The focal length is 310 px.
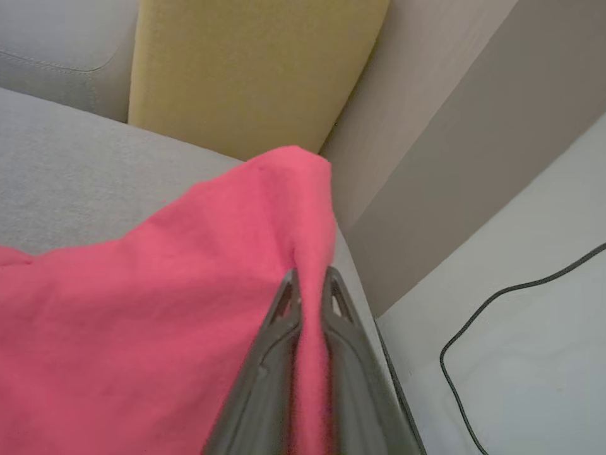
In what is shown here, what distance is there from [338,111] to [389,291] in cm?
36.4

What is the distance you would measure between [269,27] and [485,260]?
1.596 ft

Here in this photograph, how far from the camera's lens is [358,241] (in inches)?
19.39

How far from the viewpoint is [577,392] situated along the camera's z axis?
378 millimetres

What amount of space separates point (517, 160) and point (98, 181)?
0.512 metres

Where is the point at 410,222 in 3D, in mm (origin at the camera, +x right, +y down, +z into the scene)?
(169, -7, 489)

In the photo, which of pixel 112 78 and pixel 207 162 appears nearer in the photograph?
pixel 207 162

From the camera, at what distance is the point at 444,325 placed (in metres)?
0.574

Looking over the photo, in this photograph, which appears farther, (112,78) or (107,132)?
(112,78)

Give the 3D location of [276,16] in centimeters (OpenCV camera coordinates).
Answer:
(-3.1, -25.4, 39.3)

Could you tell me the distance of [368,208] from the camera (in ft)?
1.477

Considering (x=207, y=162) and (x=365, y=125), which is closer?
(x=207, y=162)

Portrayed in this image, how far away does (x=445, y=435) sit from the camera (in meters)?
0.519

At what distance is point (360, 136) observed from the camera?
488mm

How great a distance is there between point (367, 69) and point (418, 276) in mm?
390

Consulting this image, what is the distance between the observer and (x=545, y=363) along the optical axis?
0.418m

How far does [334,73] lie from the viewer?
0.460 meters
